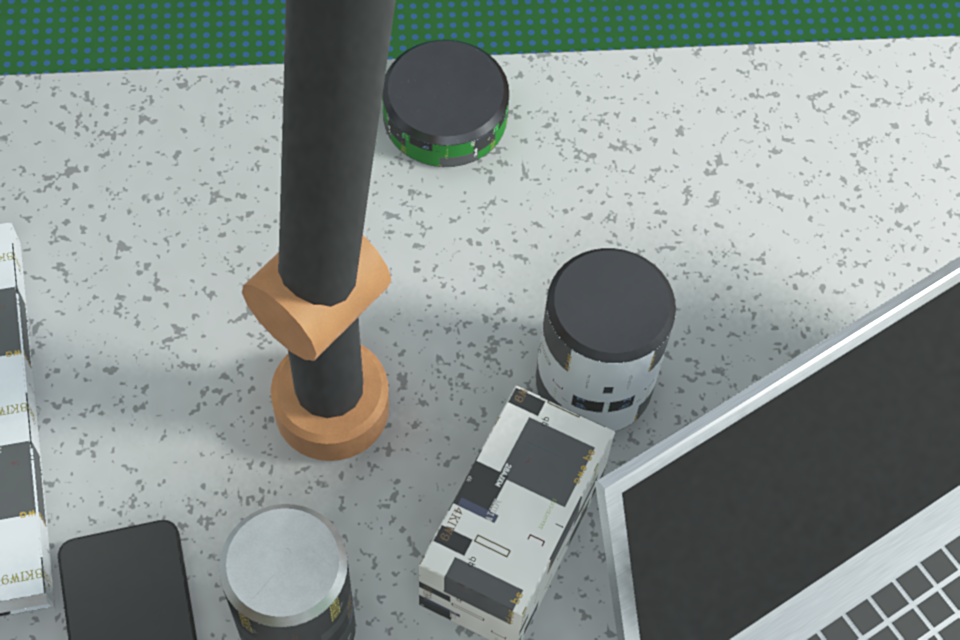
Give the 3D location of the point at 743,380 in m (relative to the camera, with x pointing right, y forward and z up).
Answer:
(0.166, 1.025, -0.038)

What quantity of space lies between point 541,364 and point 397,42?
4.374ft

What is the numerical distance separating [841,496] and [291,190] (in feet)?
1.195

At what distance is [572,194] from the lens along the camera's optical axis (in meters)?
1.084

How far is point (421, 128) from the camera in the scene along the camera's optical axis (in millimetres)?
1062

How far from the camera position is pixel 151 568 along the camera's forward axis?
94.8 cm

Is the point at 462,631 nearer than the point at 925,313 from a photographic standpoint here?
No

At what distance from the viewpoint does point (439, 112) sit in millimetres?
1068

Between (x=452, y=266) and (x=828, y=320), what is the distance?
0.245 m

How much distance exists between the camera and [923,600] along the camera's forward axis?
94.9cm

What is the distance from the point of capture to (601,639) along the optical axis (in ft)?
3.102

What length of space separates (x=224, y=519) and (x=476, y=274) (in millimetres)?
227

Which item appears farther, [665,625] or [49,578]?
[49,578]

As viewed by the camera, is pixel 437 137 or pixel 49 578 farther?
pixel 437 137

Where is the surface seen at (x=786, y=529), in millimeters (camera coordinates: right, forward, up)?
(167, 884, -114)

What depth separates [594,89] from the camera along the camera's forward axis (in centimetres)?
112.3

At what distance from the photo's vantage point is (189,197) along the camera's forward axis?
3.521 feet
